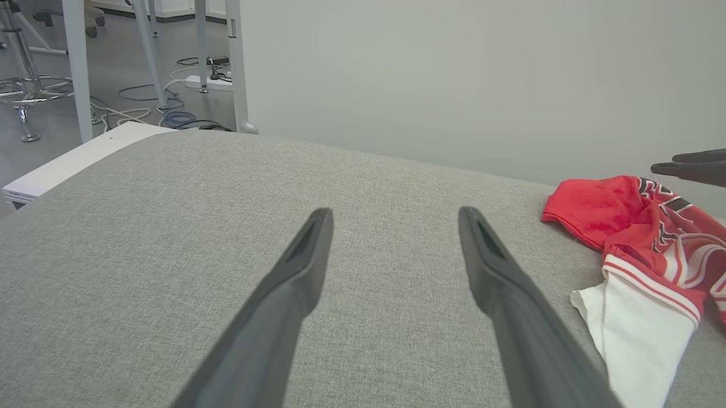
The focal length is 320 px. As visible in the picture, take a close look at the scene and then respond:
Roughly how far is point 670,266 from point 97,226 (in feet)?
1.615

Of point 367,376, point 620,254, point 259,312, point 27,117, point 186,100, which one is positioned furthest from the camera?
point 186,100

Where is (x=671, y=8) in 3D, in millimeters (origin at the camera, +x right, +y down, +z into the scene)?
(494, -315, 453)

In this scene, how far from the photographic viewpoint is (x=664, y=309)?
0.753ft

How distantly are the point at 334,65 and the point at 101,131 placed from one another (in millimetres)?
986

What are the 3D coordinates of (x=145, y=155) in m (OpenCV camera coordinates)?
(-0.259, -0.058, 0.391)

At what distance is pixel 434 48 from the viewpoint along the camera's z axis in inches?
22.29

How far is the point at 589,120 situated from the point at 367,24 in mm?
458

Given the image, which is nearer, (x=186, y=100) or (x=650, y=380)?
(x=650, y=380)

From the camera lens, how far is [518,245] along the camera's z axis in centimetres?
30.7

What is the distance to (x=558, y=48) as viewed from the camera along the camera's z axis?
52.3 centimetres

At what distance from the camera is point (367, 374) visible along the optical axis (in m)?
0.200

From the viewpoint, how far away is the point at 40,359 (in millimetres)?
189

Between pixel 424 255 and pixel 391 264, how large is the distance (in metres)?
0.033

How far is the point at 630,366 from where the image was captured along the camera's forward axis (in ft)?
0.691

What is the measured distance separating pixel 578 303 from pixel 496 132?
451 millimetres

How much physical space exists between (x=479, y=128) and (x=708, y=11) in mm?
402

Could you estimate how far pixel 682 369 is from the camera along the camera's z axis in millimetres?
217

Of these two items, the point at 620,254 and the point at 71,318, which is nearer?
the point at 71,318

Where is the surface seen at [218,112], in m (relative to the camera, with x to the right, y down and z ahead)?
(-0.610, -0.391, 1.377)

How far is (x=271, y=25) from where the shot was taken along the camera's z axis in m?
0.603

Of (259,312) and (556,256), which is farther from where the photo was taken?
(556,256)

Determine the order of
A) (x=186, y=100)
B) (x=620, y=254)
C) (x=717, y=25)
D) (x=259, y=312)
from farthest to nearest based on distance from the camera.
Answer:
(x=186, y=100) → (x=717, y=25) → (x=620, y=254) → (x=259, y=312)
